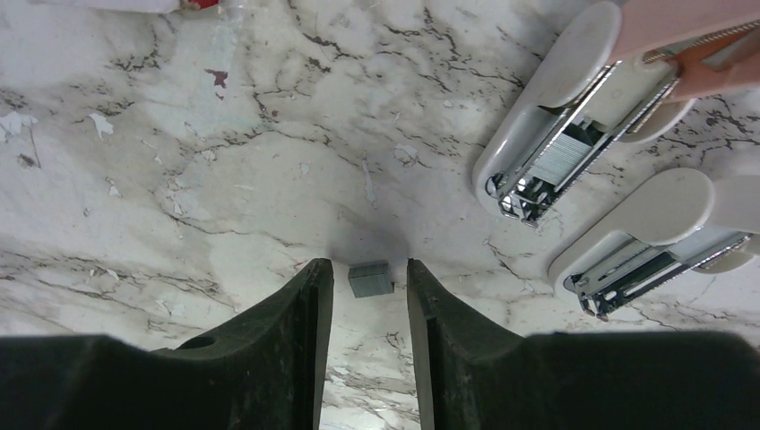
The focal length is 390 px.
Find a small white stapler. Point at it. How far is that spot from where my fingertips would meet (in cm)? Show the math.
Where the fingertips would meet: pixel (368, 266), depth ~ 14.9 cm
Small white stapler: pixel (679, 228), depth ~ 11.2 cm
Ahead = object depth - fingertip depth = 11.2 - 14.9 = -3.7 cm
Right of the fingertips ~ 9.2 cm
Down from the fingertips ~ -1.5 cm
Distance = sqrt(ahead**2 + right**2 + down**2) = sqrt((-3.7)**2 + 9.2**2 + (-1.5)**2) = 10.0 cm
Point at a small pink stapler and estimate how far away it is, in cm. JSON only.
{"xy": [597, 64], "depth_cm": 8.4}
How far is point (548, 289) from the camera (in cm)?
16.4
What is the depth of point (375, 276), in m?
0.159
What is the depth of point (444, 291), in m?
0.107
